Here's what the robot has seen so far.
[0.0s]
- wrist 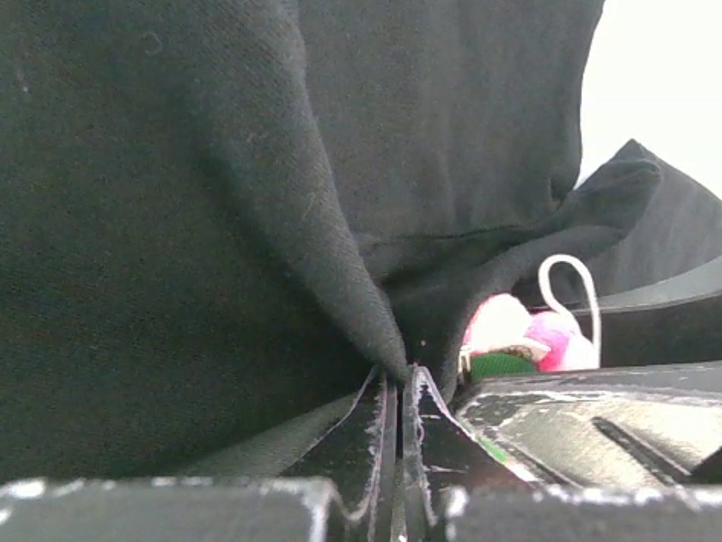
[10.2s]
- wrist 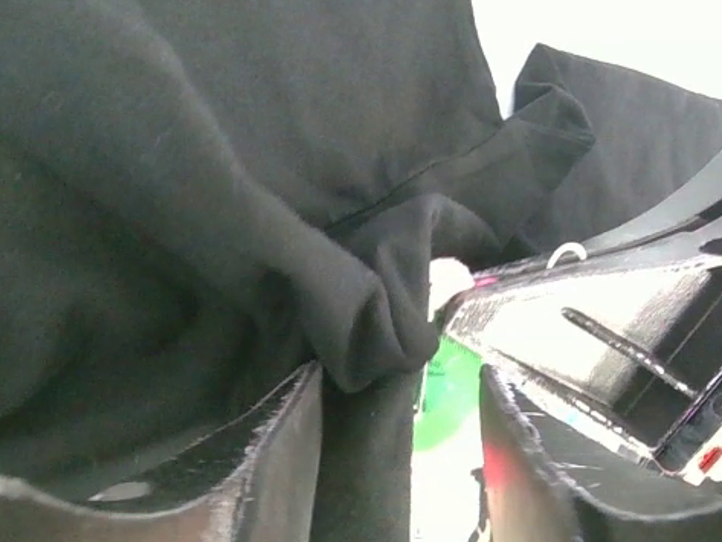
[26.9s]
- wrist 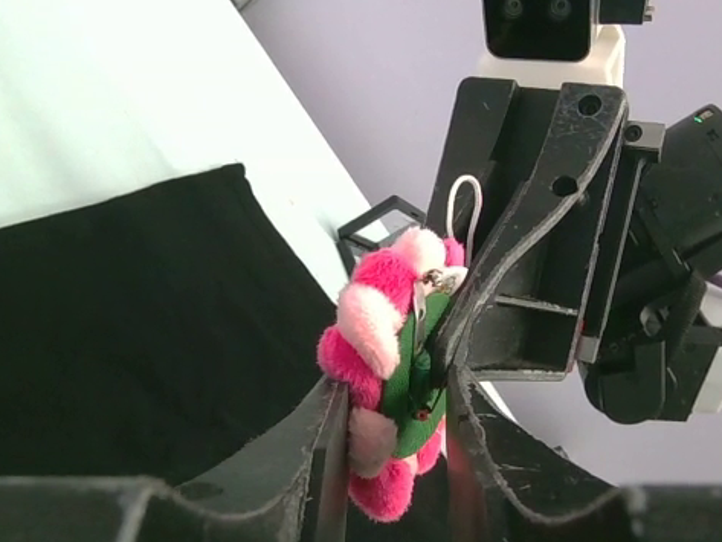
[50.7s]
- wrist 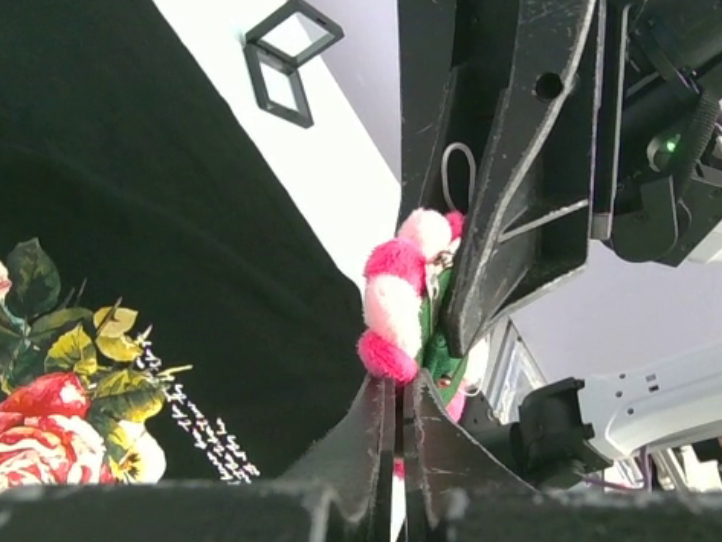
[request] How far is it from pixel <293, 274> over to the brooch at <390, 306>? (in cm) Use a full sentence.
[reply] Going straight from pixel <293, 274> to the brooch at <390, 306> covers 37.8 cm.
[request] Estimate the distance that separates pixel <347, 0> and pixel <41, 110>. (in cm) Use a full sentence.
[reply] Measured point to point, pixel <347, 0> and pixel <41, 110> are 47.6 cm apart.
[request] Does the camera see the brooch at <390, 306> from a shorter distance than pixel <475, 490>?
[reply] No
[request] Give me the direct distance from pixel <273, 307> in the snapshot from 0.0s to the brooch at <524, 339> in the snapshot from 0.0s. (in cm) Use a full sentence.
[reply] The actual distance between pixel <273, 307> in the snapshot from 0.0s and the brooch at <524, 339> in the snapshot from 0.0s is close to 7.3 cm.
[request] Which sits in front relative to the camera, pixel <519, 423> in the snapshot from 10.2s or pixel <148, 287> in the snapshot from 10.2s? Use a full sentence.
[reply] For pixel <519, 423> in the snapshot from 10.2s versus pixel <148, 287> in the snapshot from 10.2s, closer to the camera is pixel <519, 423> in the snapshot from 10.2s.
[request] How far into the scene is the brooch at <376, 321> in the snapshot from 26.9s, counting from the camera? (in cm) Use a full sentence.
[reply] The estimated depth of the brooch at <376, 321> in the snapshot from 26.9s from the camera is 12.6 cm.
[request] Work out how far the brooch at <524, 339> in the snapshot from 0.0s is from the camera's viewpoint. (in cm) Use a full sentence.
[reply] From the lens, the brooch at <524, 339> in the snapshot from 0.0s is about 16.0 cm away.
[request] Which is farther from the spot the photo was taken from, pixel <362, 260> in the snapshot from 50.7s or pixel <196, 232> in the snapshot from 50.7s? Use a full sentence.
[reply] From the camera's viewpoint, the farther of pixel <362, 260> in the snapshot from 50.7s and pixel <196, 232> in the snapshot from 50.7s is pixel <362, 260> in the snapshot from 50.7s.
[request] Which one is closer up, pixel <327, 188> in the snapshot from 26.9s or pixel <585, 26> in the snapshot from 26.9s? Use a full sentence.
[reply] Between pixel <327, 188> in the snapshot from 26.9s and pixel <585, 26> in the snapshot from 26.9s, the one more in the foreground is pixel <585, 26> in the snapshot from 26.9s.
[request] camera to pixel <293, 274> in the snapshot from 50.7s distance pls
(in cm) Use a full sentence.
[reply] The distance between the lens and pixel <293, 274> in the snapshot from 50.7s is 50.5 cm.
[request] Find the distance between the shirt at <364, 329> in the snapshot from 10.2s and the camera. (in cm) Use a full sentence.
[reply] The image puts the shirt at <364, 329> in the snapshot from 10.2s at a depth of 13.8 cm.
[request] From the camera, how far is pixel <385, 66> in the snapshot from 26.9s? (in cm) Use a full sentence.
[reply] The estimated depth of pixel <385, 66> in the snapshot from 26.9s from the camera is 71.6 cm.
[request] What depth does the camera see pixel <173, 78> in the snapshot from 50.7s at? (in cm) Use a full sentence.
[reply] The distance from the camera to pixel <173, 78> in the snapshot from 50.7s is 48.8 cm.
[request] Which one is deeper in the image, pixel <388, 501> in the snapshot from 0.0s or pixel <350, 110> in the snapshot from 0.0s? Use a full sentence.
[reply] Between pixel <350, 110> in the snapshot from 0.0s and pixel <388, 501> in the snapshot from 0.0s, the more distant from the lens is pixel <350, 110> in the snapshot from 0.0s.
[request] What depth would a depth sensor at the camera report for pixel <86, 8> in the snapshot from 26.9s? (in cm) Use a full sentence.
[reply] The camera is separated from pixel <86, 8> in the snapshot from 26.9s by 43.9 cm.
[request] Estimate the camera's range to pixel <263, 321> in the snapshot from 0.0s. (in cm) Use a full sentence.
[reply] Pixel <263, 321> in the snapshot from 0.0s has a depth from the camera of 12.3 cm.
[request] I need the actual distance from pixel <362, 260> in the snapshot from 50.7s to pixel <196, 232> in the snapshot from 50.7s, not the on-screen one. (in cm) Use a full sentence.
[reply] Between pixel <362, 260> in the snapshot from 50.7s and pixel <196, 232> in the snapshot from 50.7s, the distance is 21.2 cm.
